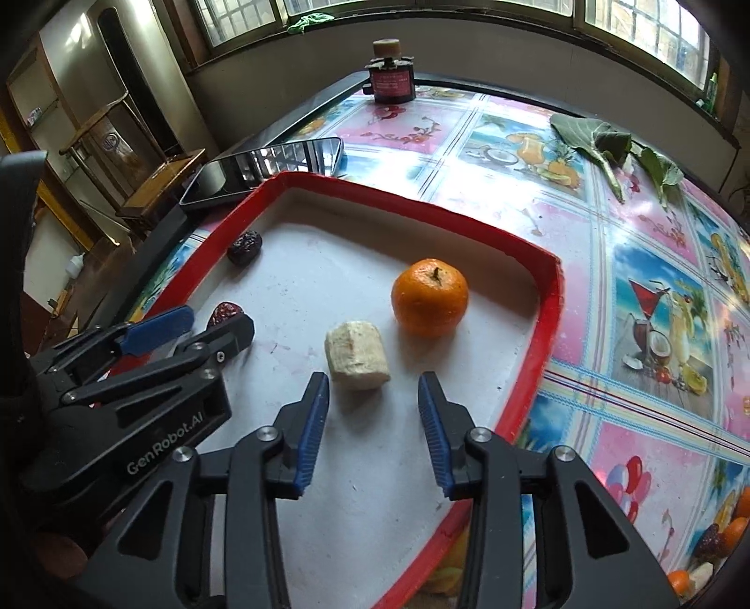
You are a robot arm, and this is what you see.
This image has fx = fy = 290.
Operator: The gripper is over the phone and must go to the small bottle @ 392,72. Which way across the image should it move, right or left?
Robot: right
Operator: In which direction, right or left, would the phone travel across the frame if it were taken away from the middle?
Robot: left
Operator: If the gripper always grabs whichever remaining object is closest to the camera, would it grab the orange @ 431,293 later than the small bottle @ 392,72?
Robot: no
